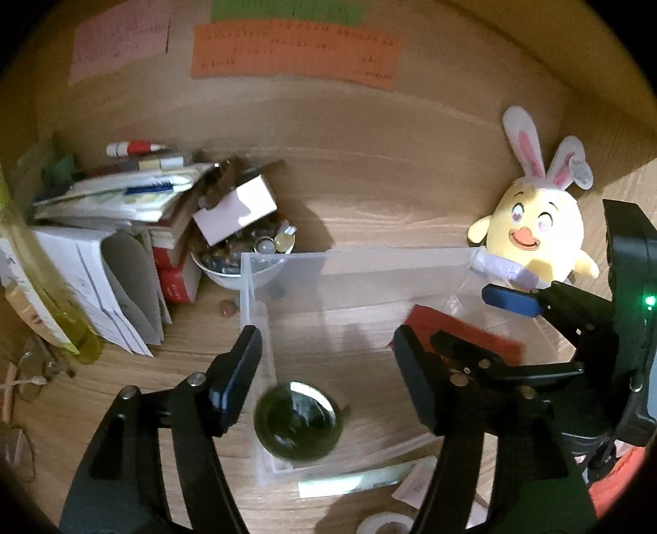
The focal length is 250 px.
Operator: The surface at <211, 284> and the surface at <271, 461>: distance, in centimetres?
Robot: 21
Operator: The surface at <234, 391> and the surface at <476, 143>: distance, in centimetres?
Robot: 36
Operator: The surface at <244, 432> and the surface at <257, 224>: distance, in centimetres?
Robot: 19
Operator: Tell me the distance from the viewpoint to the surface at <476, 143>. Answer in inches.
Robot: 10
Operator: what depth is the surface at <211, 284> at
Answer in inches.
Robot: 10
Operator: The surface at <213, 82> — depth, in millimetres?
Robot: 180
